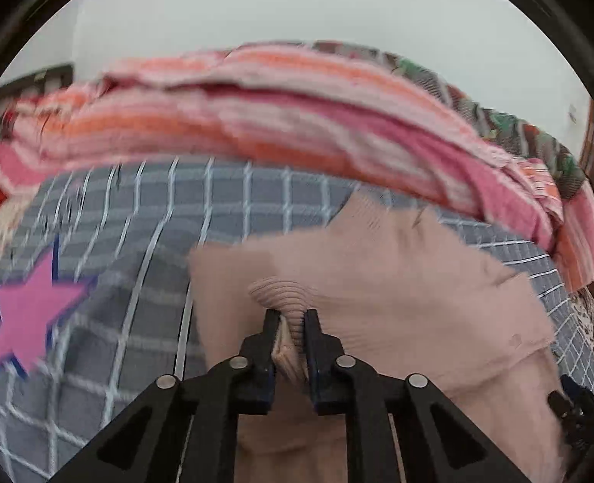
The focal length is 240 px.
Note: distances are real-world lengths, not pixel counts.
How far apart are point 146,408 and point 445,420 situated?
90 millimetres

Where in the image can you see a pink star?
(28,308)

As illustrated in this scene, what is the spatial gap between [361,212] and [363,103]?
6.41 inches

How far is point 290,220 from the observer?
23.7 cm

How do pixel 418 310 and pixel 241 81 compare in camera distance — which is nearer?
pixel 418 310

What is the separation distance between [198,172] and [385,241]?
212 millimetres

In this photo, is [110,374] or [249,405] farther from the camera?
[110,374]

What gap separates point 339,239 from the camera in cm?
22.7

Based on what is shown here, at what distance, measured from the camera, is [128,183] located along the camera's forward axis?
0.213 m

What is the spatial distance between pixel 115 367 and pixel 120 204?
18.2 centimetres

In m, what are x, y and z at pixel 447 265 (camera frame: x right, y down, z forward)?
(0.173, 0.025, 0.231)

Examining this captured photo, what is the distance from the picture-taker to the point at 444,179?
0.312 meters

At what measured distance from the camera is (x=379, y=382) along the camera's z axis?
0.204 feet

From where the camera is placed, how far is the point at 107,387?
84 mm

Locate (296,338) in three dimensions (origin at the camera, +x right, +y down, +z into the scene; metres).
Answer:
(0.000, 0.044, 0.102)

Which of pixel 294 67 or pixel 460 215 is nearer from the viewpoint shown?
pixel 294 67

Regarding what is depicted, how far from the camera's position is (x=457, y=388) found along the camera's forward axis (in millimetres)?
114

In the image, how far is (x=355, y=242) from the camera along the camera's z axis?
22.6 centimetres
